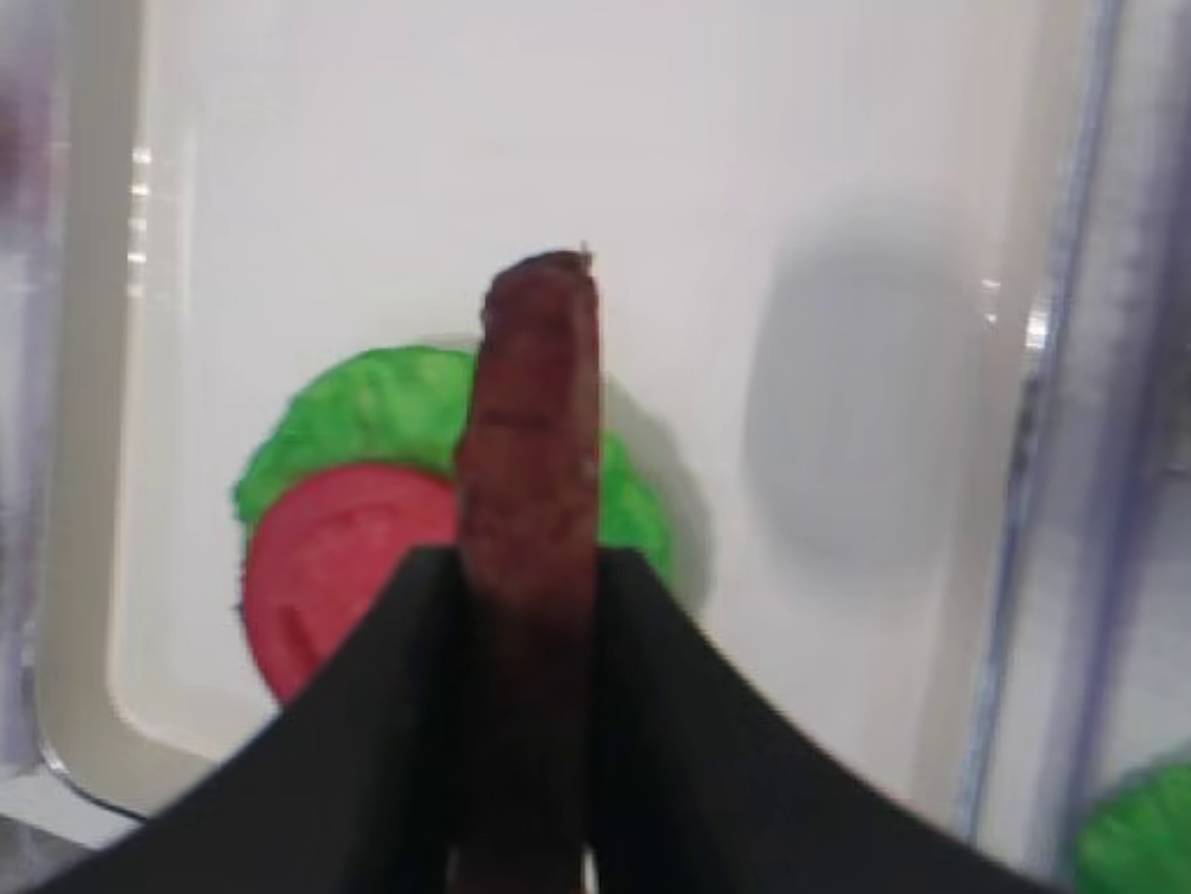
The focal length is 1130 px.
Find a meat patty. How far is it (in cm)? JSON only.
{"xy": [530, 447], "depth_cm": 10.8}
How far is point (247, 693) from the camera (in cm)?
34.7
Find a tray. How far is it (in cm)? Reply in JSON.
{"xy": [774, 89], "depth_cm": 27.3}
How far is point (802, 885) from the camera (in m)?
0.061
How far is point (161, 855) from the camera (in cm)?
6.5
